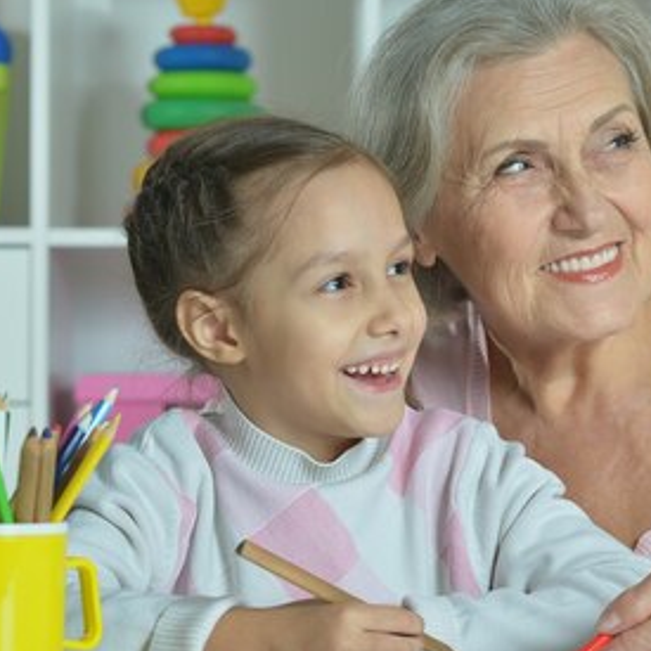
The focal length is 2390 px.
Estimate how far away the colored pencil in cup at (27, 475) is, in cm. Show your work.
Edge pixels: (32, 428), (25, 523)
Actual size ≈ 4.7 cm
Size in pixels = √((32 − 25)² + (523 − 428)²) = 95 px
Depth = focal length × actual size ÷ size in pixels = 2390 × 4.7 ÷ 95 = 118.2 cm
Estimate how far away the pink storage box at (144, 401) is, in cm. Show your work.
Edge pixels: (71, 399), (218, 393)
Actual size ≈ 19.5 cm
Size in pixels = √((218 − 71)² + (399 − 393)²) = 147 px
Depth = focal length × actual size ÷ size in pixels = 2390 × 19.5 ÷ 147 = 317.0 cm
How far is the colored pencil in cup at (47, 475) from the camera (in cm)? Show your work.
Edge pixels: (49, 428), (43, 522)
Actual size ≈ 4.6 cm
Size in pixels = √((49 − 43)² + (522 − 428)²) = 94 px
Depth = focal length × actual size ÷ size in pixels = 2390 × 4.6 ÷ 94 = 117.0 cm
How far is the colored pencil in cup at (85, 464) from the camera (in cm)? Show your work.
Edge pixels: (116, 416), (54, 522)
Actual size ≈ 6.2 cm
Size in pixels = √((116 − 54)² + (522 − 416)²) = 123 px
Depth = focal length × actual size ÷ size in pixels = 2390 × 6.2 ÷ 123 = 120.5 cm
